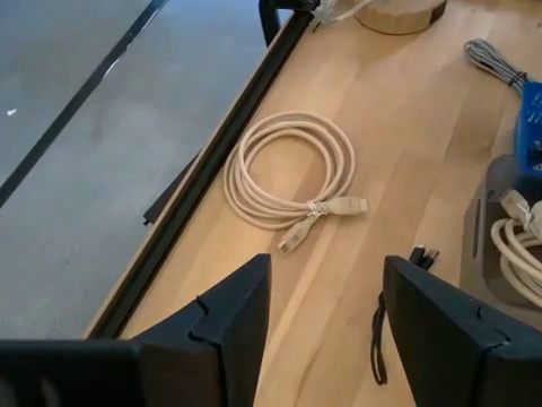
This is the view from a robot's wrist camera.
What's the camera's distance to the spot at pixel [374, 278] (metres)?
0.371 metres

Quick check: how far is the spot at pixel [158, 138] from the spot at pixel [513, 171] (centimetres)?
143.8 centimetres

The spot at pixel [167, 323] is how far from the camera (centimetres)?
6.5 centimetres

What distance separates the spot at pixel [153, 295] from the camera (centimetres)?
40.0 centimetres

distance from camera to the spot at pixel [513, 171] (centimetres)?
33.7 centimetres

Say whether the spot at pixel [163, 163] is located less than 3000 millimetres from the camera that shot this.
yes

